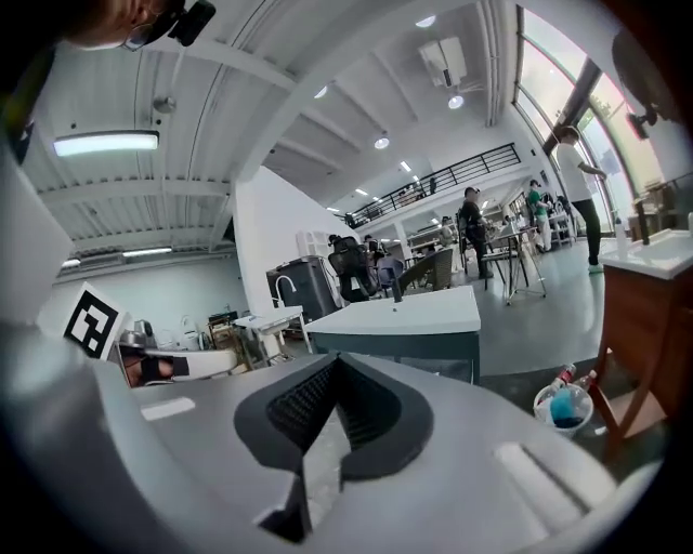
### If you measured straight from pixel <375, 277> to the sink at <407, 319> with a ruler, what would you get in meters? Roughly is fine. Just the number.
1.7

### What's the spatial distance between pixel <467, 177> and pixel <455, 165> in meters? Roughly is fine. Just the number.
0.6

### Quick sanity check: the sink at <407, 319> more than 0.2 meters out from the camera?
Yes.

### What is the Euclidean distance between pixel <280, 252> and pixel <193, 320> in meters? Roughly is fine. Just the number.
3.4

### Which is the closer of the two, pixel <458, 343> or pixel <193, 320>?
pixel <458, 343>

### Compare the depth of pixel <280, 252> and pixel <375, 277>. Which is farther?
pixel <280, 252>

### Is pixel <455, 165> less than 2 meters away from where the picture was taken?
No.

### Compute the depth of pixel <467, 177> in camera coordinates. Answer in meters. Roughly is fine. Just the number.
4.5

